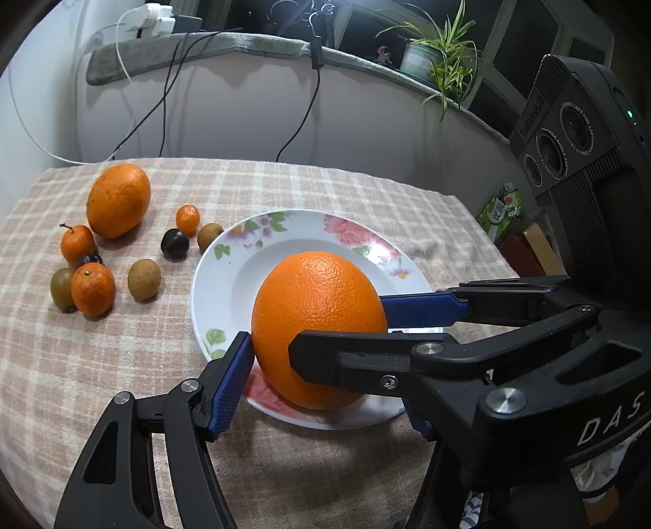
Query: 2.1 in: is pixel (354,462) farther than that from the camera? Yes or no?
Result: Yes
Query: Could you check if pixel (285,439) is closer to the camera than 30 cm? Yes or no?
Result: Yes
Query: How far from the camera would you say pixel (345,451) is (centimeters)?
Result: 12.5
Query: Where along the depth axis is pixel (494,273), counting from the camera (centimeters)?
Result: 31.8
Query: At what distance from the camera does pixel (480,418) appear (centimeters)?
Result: 2.8
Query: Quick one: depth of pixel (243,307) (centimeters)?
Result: 16.3
